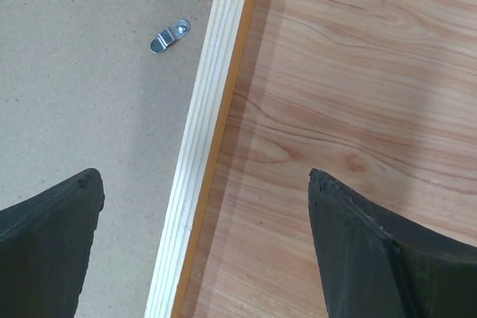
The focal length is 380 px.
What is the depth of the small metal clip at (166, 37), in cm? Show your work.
True size: about 2.4 cm
Edges: (151, 49), (189, 21)
Apparent size = sqrt((189 - 151)^2 + (49 - 21)^2) = 47 px
Depth = focal length * true size / apparent size = 380 * 2.4 / 47 = 19.4 cm
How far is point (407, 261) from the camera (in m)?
0.068
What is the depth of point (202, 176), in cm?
18.6
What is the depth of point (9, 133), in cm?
22.9
